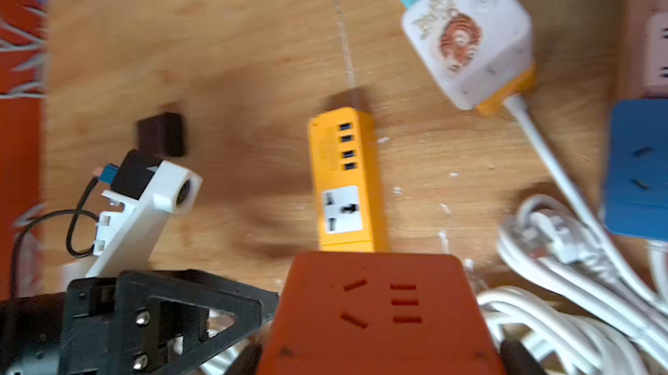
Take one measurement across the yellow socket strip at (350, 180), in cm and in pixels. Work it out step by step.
Physical span ≈ 5.7 cm
Opposite edges: (313, 184), (380, 178)
Apparent span = sqrt((380 - 313)^2 + (184 - 178)^2) = 67 px
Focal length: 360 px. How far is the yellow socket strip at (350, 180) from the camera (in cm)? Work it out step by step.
Distance from the camera = focal length * physical span / apparent span = 360 * 5.7 / 67 = 30.6 cm
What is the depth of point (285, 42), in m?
0.367
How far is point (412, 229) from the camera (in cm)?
30.0
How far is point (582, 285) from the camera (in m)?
0.216
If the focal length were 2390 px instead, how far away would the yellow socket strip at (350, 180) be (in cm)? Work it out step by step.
Distance from the camera = focal length * physical span / apparent span = 2390 * 5.7 / 67 = 203.3 cm
